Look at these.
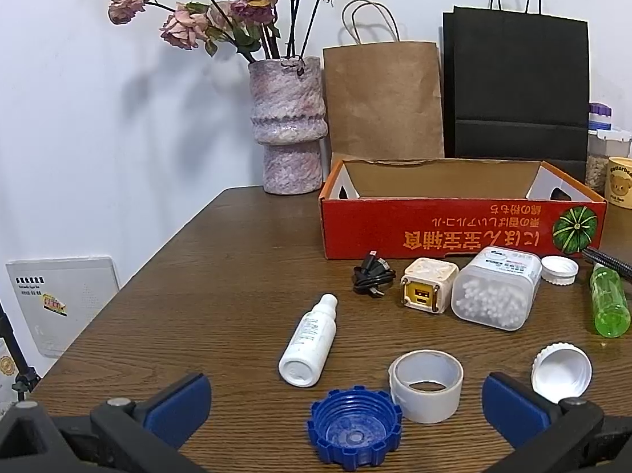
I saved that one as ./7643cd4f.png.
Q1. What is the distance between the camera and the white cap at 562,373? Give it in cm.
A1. 25.4 cm.

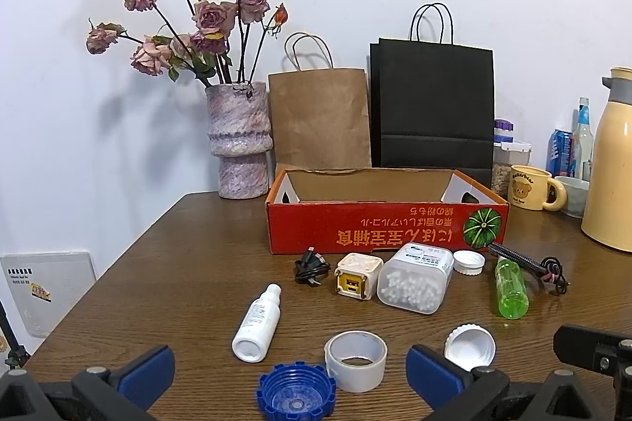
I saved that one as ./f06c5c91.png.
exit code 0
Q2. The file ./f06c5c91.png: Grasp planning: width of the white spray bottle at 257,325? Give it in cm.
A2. 2.8 cm.

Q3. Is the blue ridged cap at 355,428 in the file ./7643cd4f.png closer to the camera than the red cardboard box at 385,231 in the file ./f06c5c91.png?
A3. Yes.

